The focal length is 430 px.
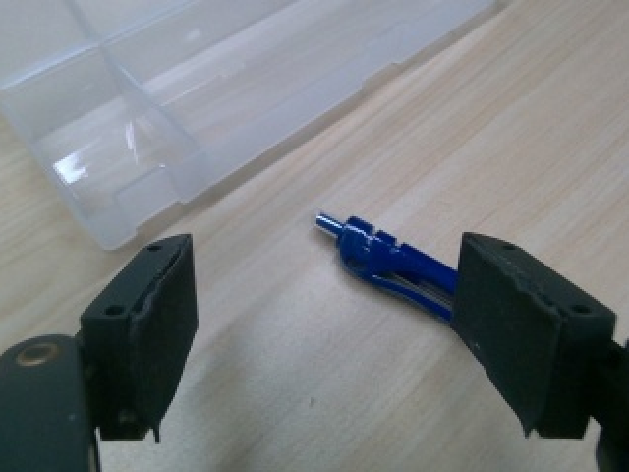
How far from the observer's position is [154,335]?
7.2 cm

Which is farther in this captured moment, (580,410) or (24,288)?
(24,288)

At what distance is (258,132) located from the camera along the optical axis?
6.35 inches

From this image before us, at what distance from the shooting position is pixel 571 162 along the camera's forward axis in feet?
0.519

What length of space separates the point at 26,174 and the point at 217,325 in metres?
0.096

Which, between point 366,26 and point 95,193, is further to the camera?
point 366,26

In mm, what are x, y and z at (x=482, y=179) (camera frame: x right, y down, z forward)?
(58, -20, 153)

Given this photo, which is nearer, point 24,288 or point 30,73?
point 24,288

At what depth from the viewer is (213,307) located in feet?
0.415

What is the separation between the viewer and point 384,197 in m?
0.148

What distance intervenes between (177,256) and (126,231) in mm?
61

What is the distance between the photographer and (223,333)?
123mm

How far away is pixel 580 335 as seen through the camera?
6.8 cm

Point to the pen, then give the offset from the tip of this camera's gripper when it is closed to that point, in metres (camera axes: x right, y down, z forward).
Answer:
(390, 260), offset (0.021, 0.000, 0.015)

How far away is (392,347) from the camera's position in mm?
123

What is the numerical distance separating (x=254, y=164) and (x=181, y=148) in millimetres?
28

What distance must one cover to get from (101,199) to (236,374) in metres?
0.079

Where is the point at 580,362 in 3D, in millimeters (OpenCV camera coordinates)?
(41, 20, 69)
